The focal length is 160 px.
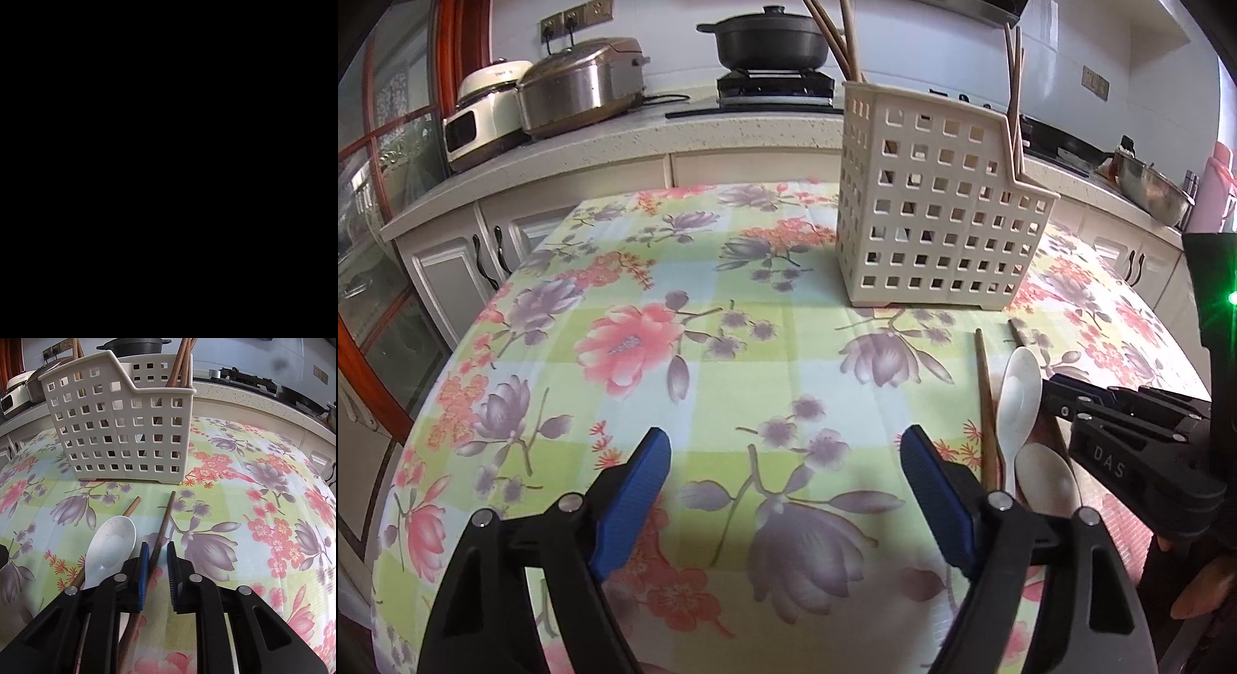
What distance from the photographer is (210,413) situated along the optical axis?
35.1 cm

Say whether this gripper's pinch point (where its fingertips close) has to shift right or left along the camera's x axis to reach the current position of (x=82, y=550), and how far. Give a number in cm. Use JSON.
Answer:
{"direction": "left", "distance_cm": 7.2}

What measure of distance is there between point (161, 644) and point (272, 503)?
19.3cm

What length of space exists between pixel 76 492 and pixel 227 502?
0.182 m

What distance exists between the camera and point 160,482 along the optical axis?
0.188 metres

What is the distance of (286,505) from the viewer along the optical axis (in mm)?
172

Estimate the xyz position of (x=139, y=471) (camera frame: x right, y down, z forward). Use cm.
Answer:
(-3.1, -3.9, 17.1)

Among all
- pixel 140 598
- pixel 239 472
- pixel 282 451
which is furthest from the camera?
pixel 282 451

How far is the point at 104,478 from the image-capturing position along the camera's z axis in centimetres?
19.3

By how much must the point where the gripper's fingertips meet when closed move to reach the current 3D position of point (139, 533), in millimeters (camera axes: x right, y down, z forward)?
(-19, -14, 15)

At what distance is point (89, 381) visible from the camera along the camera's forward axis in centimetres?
9.3

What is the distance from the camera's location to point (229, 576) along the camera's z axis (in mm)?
117

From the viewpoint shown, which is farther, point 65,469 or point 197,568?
point 65,469

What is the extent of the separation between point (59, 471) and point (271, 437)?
1.571ft

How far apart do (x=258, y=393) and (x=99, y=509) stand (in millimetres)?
519

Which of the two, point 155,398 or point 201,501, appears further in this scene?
point 201,501

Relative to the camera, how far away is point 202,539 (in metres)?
0.140

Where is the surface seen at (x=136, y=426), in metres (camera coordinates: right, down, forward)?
(-0.028, -0.072, 0.130)

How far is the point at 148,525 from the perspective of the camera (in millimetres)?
148

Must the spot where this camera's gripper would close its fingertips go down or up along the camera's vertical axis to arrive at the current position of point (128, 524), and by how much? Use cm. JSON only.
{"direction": "up", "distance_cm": 2.5}

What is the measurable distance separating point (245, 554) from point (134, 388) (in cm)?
17.2

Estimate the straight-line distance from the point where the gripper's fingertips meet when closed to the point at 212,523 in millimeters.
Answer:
61

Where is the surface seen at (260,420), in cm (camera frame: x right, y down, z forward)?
(25.9, -23.3, 33.7)

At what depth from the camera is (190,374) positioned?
0.125 meters

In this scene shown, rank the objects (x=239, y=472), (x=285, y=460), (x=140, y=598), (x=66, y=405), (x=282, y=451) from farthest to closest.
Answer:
(x=282, y=451) → (x=285, y=460) → (x=239, y=472) → (x=66, y=405) → (x=140, y=598)

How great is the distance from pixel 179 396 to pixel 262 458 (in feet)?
0.691

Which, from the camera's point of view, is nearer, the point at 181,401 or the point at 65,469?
the point at 181,401
